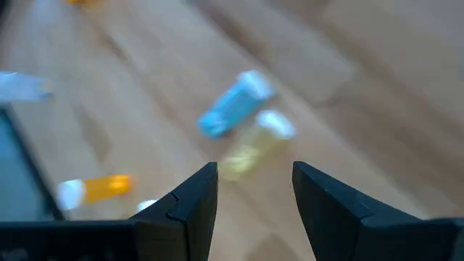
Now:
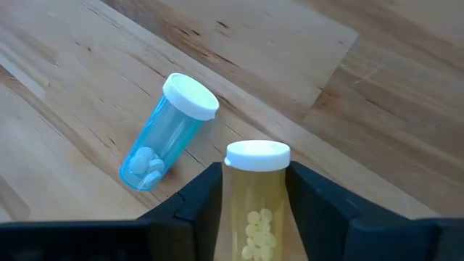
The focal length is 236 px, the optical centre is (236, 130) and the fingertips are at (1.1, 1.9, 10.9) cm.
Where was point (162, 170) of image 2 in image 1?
[225, 127]
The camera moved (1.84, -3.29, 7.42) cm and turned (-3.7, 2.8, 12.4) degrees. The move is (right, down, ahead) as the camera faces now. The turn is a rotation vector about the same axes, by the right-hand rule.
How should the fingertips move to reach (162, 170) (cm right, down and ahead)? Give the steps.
In image 1: (225, 127)
Lens distortion: small
Without the rotation = (225, 127) rotated by (3.7, -2.8, -12.4) degrees = (211, 116)
Shift in y = 116 - 170 = -54 px
Pixels from centre = 116 - 130 = -14 px
Depth = (focal length * move down - pixels from centre * move ahead) / shift = (236 * (-3.29) - (-14) * 7.42) / (-54) = (-776.44 - (-103.88)) / (-54) = -672.56 / (-54) = 12.5 cm
Right of the camera = (x - centre x) * depth / focal length = (162 - 236) * 12.5 / 236 = -3.9 cm
Down from the camera = (y - centre y) * depth / focal length = (170 - 130) * 12.5 / 236 = 2.1 cm
Offset = (right, down, depth) - fingertips = (-3.9, 2.1, 12.5) - (1.1, 1.9, 10.9) = (-5.0, 0.2, 1.6) cm
Would closing now pinch that exact spot? maybe
